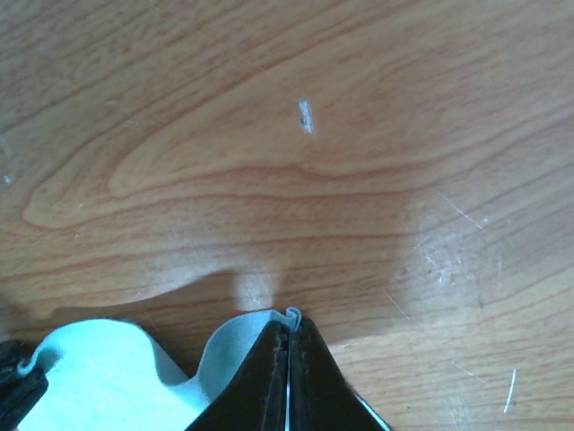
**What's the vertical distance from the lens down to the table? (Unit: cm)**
7.7 cm

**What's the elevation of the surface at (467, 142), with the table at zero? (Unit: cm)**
0.0 cm

